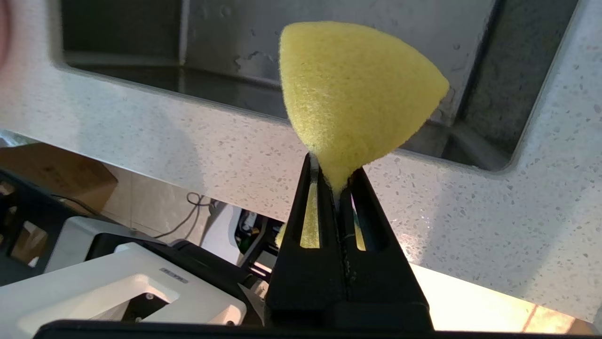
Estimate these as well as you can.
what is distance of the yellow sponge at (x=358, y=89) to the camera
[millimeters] 102
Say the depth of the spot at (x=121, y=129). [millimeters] 352
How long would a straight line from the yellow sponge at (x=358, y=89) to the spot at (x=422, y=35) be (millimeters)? 406
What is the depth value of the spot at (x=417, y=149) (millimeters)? 301
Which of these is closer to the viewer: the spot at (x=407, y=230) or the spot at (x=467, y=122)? spot at (x=407, y=230)
